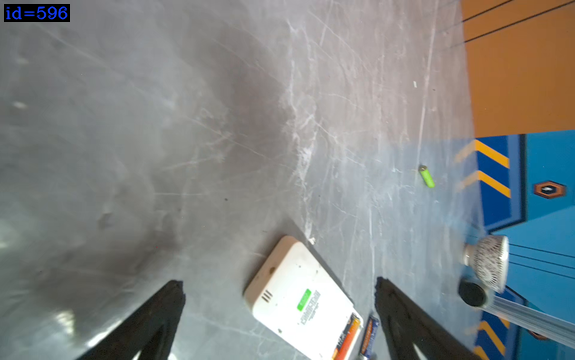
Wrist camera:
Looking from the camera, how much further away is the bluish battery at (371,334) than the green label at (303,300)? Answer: 8.0 cm, approximately.
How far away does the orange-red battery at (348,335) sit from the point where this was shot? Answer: Roughly 19.5 cm.
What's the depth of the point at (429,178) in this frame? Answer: About 30.5 cm.
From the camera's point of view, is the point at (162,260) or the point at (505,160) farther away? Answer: The point at (505,160) is the farther one.
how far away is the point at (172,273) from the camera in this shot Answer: Roughly 11.5 cm.
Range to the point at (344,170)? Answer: 20.0 cm from the camera.
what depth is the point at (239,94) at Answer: Looks like 13.3 cm.
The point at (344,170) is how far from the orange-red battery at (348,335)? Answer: About 14.9 cm, straight-line.
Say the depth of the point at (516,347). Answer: Looks like 60.5 cm.
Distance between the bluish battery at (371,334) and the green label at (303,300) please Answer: ~14.4 cm
